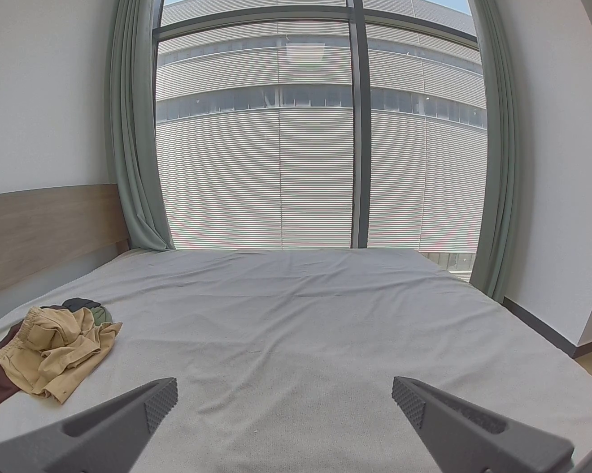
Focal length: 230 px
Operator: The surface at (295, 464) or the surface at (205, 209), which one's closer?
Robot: The surface at (295, 464).
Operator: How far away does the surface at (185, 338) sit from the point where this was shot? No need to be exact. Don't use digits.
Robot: Fifty-three centimetres.
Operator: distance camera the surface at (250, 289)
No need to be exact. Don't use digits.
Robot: Eighty-five centimetres.
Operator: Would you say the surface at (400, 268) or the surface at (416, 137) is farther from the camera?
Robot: The surface at (416, 137).
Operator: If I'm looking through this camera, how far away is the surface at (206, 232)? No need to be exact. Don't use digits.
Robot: One hundred fifty-one centimetres.
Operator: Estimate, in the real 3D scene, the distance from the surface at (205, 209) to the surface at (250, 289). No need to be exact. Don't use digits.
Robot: Eighty-six centimetres.
